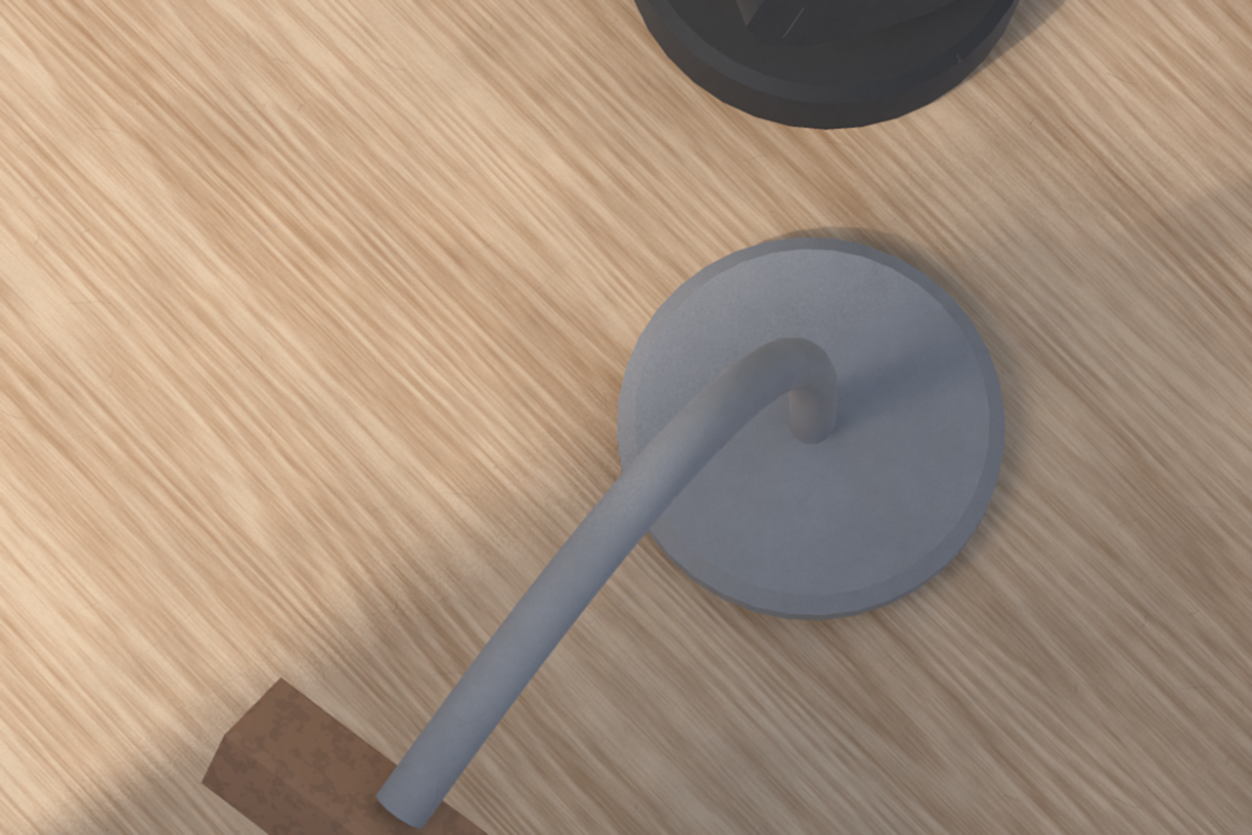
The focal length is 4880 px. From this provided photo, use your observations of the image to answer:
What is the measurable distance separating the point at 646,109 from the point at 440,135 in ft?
0.204

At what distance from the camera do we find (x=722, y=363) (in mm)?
1428

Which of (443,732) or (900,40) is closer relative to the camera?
(443,732)

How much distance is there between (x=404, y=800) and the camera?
118.4 centimetres

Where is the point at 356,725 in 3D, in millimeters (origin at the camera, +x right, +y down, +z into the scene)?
(-79, 90, 1421)

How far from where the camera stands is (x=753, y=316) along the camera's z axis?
4.696 ft

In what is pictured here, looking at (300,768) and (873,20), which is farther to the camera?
(873,20)

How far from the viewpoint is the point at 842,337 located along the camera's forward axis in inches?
56.29

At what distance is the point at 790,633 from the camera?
142.8cm

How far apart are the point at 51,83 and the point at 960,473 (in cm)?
29.7

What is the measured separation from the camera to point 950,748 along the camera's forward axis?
142.0 cm

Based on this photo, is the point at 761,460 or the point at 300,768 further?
the point at 761,460

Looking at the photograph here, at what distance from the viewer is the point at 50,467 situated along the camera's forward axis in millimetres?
1438

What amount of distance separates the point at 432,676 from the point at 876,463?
144 millimetres

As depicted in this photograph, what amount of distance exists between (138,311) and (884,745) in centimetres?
25.6

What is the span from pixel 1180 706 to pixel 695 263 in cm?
19.4

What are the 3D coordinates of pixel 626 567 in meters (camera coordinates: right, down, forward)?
(0.000, 0.044, 1.432)

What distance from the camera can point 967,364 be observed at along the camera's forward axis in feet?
4.686

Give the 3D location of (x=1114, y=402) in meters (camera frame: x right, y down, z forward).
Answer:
(0.145, -0.004, 1.444)

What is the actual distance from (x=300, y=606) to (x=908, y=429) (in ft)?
0.608

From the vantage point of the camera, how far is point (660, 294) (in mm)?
1451
